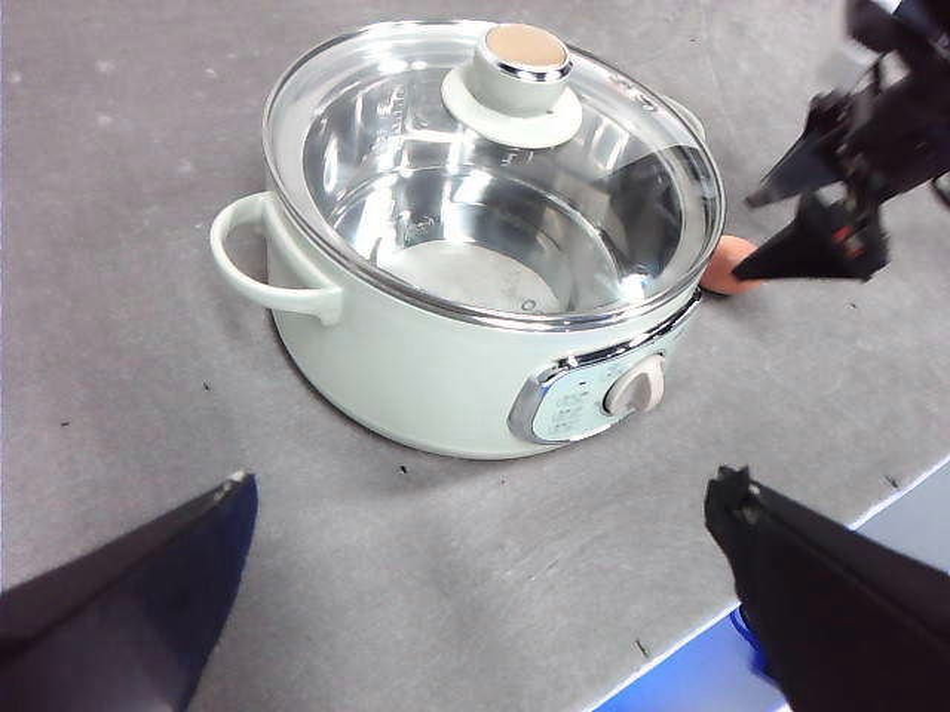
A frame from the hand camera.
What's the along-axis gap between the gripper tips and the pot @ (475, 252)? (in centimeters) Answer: Close to 36.0 cm.
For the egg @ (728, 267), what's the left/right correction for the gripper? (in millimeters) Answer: From here, 175 mm right.
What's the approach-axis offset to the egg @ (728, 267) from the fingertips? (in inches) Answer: I'd say 14.4 in.
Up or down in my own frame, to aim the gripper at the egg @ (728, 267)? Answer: The gripper should go down.
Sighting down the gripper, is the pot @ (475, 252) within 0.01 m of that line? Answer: nope
